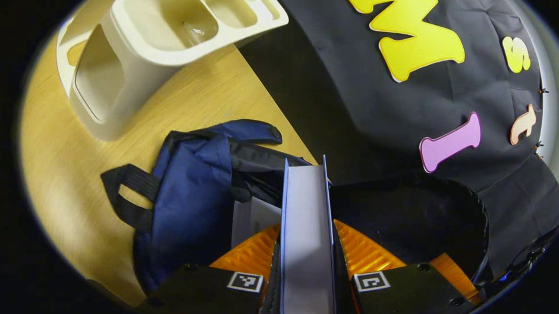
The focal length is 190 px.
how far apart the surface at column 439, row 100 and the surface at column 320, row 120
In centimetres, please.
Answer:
approx. 36.6 cm
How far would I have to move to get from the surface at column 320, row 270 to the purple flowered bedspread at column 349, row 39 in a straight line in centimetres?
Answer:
This photo doesn't show any purple flowered bedspread.
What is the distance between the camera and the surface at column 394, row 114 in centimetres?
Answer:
approx. 43.3 cm
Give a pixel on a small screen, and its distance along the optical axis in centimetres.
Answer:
I'd need a view that shows the small screen, and this one doesn't.
